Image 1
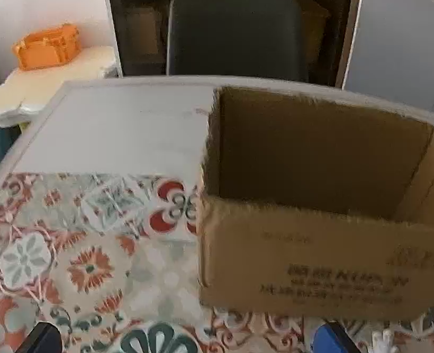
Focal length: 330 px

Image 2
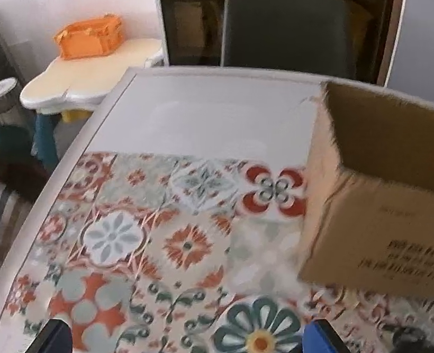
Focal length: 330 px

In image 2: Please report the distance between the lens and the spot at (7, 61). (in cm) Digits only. 144.0
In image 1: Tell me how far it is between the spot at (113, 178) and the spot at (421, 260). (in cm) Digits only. 37.2
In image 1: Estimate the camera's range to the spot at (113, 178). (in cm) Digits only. 42.6
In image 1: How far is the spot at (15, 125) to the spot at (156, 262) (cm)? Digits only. 123.5
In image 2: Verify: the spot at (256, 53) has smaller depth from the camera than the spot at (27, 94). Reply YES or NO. YES
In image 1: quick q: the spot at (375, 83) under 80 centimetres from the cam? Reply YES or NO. NO
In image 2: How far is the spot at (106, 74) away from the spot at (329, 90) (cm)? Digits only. 113.7
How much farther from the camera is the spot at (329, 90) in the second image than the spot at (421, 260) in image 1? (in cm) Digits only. 11.4
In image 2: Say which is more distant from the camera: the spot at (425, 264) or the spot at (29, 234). spot at (29, 234)
